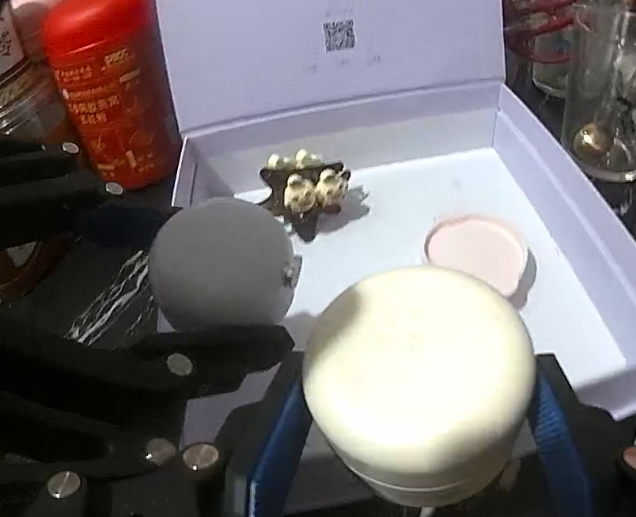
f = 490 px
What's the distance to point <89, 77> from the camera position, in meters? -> 0.297
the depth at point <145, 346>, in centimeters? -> 12.2
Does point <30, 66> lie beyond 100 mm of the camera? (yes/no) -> yes
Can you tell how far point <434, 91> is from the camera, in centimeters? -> 30.4
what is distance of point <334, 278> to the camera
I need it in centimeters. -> 28.3
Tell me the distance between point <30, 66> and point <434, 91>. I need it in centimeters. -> 29.6
